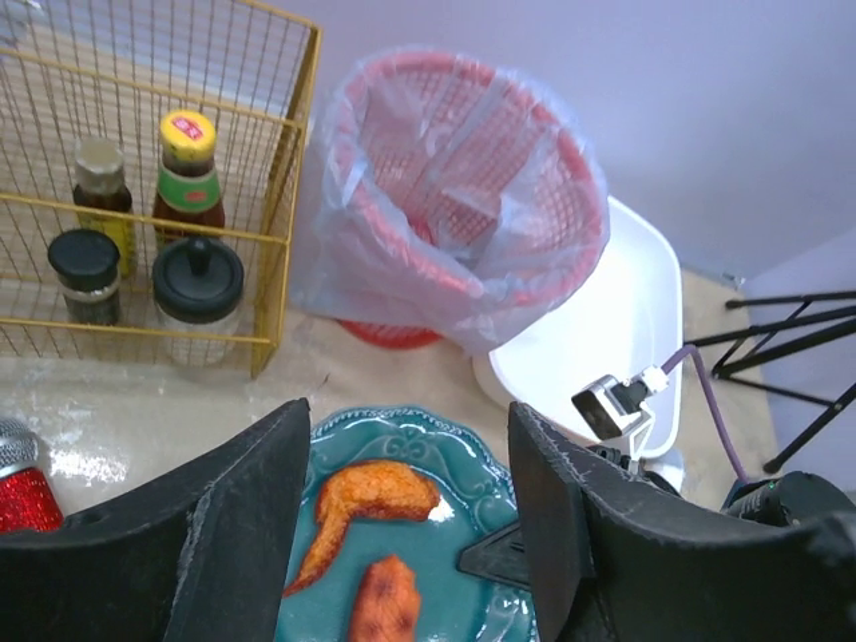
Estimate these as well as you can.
1. Direction check: does moving the red mic to the fried chicken wing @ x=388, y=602 mean going left or right in the image?
right
2. Which horizontal direction in the frame leads the teal plate @ x=464, y=609 to the black-lidded jar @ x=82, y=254?
left
3. To head to the red mic, should the teal plate @ x=464, y=609 move down or up in the image?
up
4. With respect to the picture, does the black-lidded jar head down or up to reach the red mic?
down
